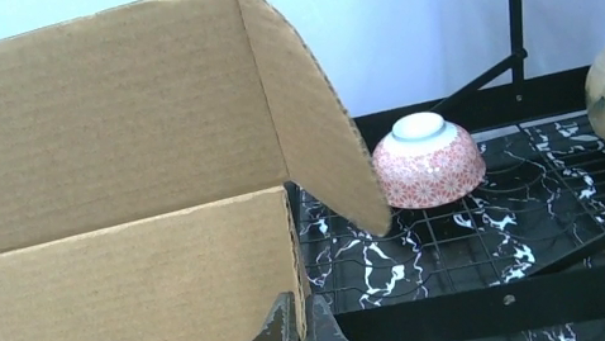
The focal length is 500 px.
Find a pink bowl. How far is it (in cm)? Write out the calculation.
Position in the image: (428, 162)
Edge pixels: (410, 116), (444, 203)
Span in the image = sqrt((444 - 410)**2 + (203 - 116)**2) = 93 px
Real span ~ 9.2 cm
Distance from the camera = focal length * real span / span in the image = 500 * 9.2 / 93 = 49.5 cm
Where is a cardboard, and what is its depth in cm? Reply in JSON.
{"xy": [95, 228], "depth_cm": 15.6}
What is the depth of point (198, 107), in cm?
13.8
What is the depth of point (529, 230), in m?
0.443
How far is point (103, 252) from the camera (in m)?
0.159
